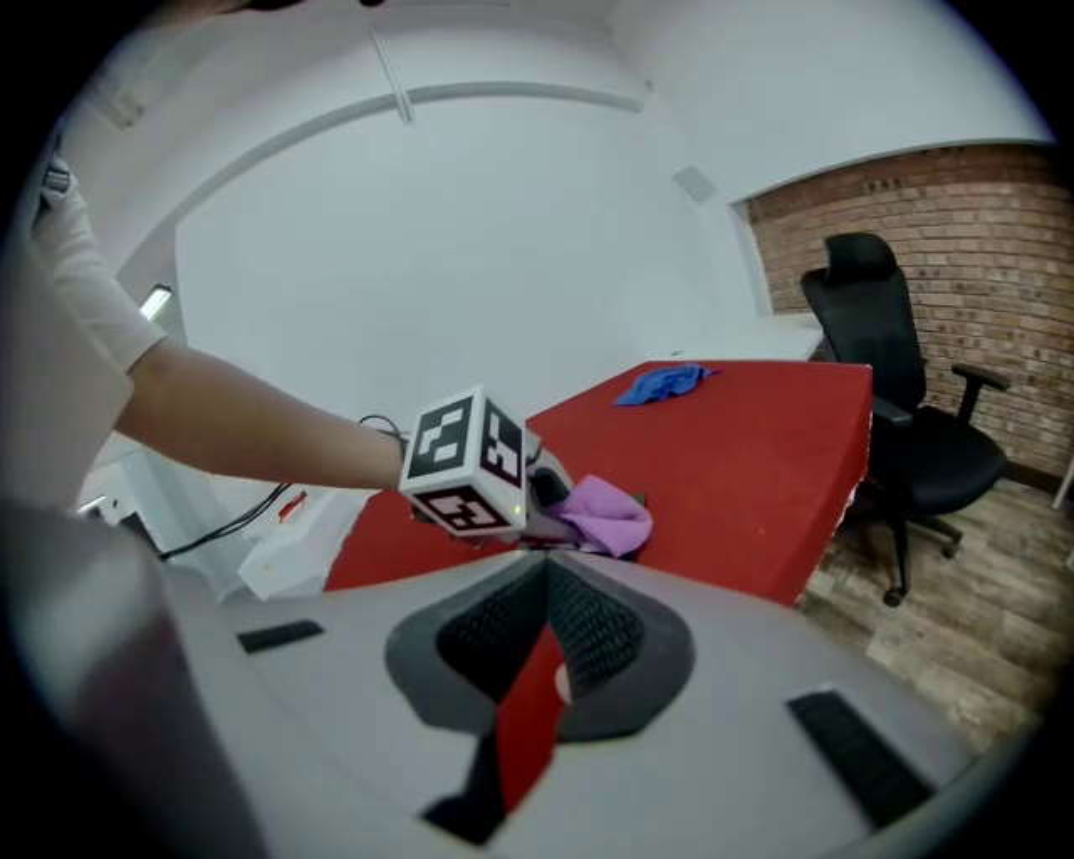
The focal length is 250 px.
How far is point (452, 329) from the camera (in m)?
0.761
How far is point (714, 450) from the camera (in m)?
0.358
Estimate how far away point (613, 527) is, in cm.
24.9
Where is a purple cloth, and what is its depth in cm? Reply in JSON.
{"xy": [603, 517], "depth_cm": 25.8}
